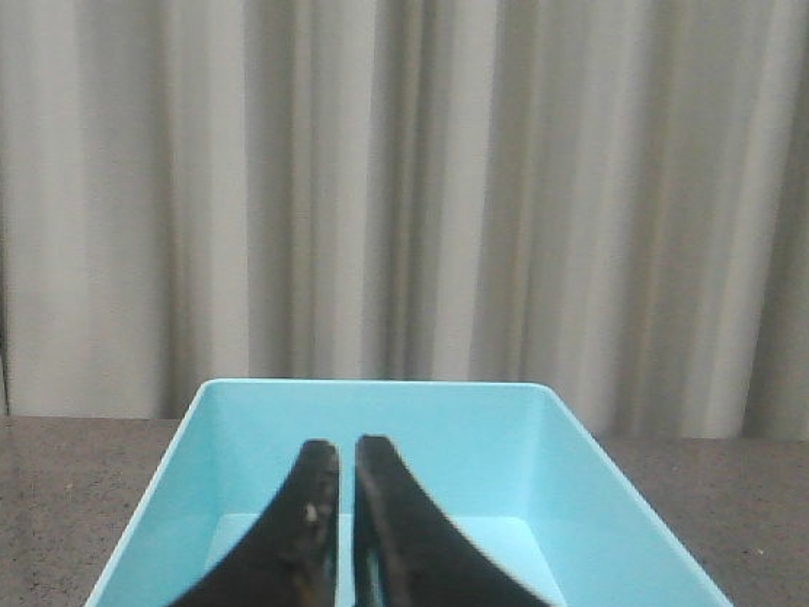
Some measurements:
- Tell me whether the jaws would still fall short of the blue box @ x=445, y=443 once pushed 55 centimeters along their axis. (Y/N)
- N
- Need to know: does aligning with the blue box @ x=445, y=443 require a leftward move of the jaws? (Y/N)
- N
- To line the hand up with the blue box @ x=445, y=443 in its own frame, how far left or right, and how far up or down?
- 7.6 centimeters right, then 18.4 centimeters down
